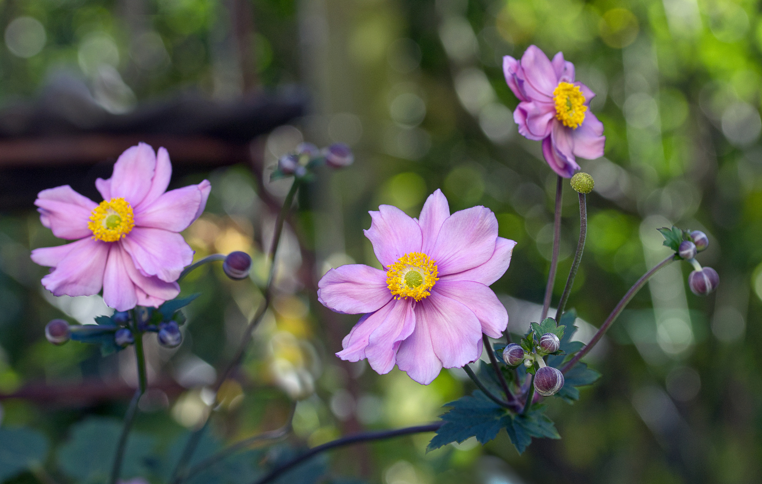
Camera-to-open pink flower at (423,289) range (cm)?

23.0cm

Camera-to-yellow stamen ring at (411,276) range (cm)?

23.0cm

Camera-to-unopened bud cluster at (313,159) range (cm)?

28.9cm

